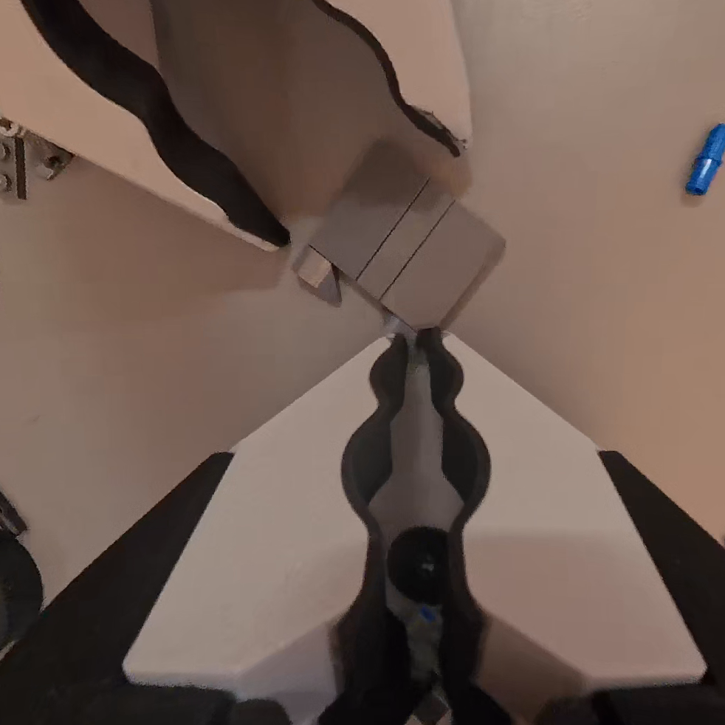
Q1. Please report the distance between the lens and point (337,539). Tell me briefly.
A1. From the lens, point (337,539) is about 3.1 inches away.

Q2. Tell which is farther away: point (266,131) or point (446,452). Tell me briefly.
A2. Measured from the camera, the farther of point (266,131) and point (446,452) is point (266,131).

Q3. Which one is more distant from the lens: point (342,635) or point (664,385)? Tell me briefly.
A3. Of point (342,635) and point (664,385), the one with the larger depth is point (664,385).

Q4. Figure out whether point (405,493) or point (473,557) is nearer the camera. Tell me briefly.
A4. Of the two, point (473,557) and point (405,493), the one nearest the camera is point (473,557).

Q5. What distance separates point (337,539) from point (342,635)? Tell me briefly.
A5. The distance separating point (337,539) and point (342,635) is roughly 0.5 inches.

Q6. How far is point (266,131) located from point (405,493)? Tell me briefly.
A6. As the crow flies, point (266,131) to point (405,493) is 4.1 inches.

